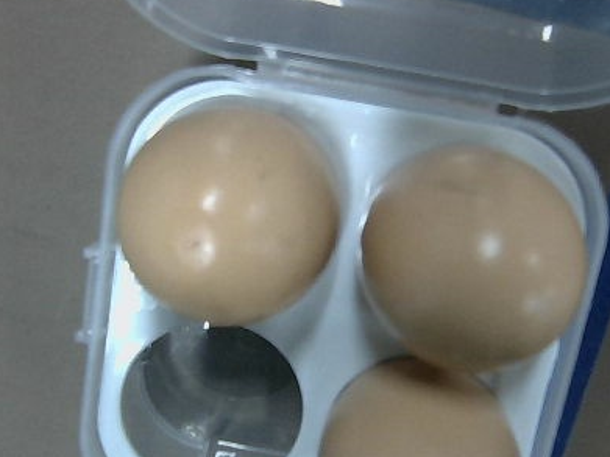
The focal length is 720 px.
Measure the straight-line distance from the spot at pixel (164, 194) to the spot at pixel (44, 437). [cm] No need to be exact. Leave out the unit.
10

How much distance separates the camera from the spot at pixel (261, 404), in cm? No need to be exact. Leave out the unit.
18

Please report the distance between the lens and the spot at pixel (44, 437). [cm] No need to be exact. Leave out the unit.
19

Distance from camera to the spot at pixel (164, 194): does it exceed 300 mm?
nope

